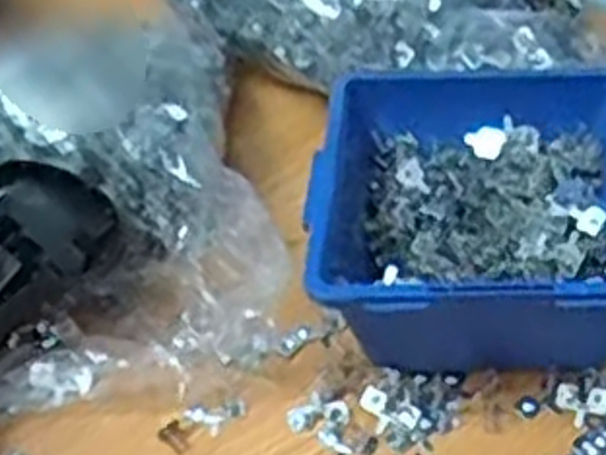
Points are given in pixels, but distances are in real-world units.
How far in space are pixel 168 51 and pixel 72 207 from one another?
3.38 inches

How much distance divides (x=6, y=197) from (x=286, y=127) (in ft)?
0.424

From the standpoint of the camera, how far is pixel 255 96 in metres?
0.545

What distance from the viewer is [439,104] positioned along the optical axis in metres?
0.476

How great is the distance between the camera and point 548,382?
1.349 ft

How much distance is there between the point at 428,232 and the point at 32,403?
0.525 ft

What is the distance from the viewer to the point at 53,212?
0.447 m

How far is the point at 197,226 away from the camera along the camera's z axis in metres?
0.434

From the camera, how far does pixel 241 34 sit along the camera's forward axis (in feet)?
1.713

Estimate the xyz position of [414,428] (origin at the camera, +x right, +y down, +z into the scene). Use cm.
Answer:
(4.0, 7.2, 40.8)

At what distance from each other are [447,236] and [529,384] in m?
0.071

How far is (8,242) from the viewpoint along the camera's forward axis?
44.5cm

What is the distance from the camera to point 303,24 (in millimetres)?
492

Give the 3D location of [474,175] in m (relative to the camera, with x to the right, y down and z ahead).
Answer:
(0.069, -0.021, 0.466)

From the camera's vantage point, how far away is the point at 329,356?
0.430 m

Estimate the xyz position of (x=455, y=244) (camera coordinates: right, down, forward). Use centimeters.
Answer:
(5.9, 0.6, 44.8)
